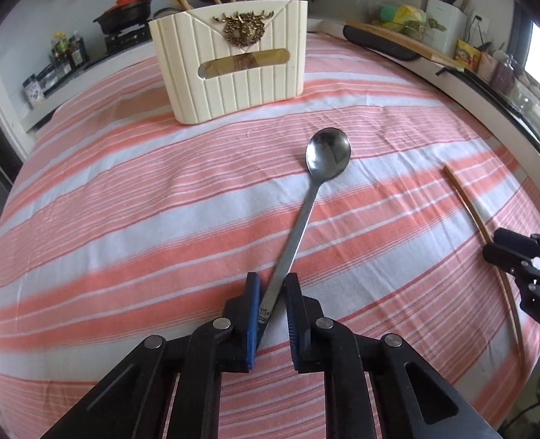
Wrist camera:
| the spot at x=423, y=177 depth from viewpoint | 174 millimetres |
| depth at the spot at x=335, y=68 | 306 millimetres |
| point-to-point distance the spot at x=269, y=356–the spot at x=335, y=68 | 400 millimetres |
